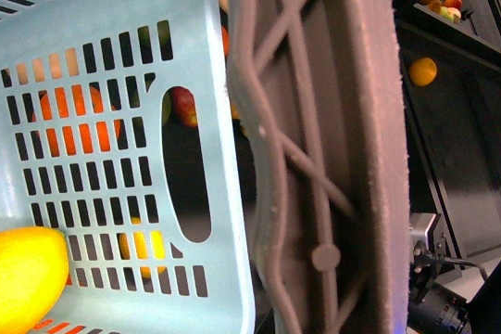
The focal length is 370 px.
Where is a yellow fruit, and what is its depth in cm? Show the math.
Position in the image: (19, 282)
Opposite edges: (28, 226), (28, 331)
Span in the image = 331 - 226 = 105 px
Actual span ≈ 7.7 cm
Distance = focal length * actual span / span in the image = 370 * 7.7 / 105 = 27.1 cm
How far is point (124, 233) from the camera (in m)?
0.286
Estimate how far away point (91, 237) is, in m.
0.291
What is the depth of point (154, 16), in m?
0.236
